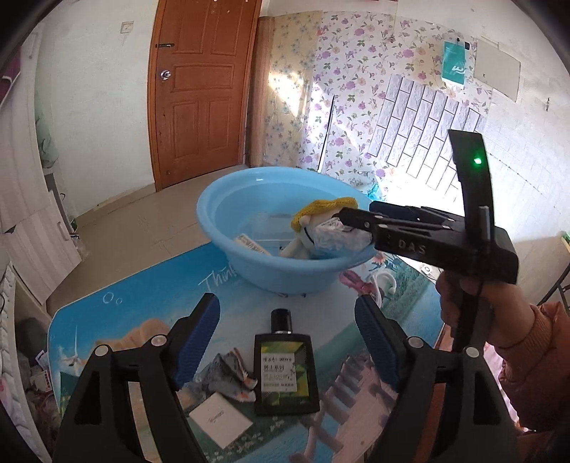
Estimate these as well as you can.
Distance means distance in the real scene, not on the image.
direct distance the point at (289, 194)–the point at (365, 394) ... 34.9 centimetres.
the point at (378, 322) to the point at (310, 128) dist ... 173.5 centimetres.
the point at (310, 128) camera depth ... 156.0 centimetres.
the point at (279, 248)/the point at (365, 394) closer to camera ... The point at (365, 394).
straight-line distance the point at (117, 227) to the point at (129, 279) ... 124.1 centimetres.
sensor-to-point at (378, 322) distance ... 8.1 centimetres.
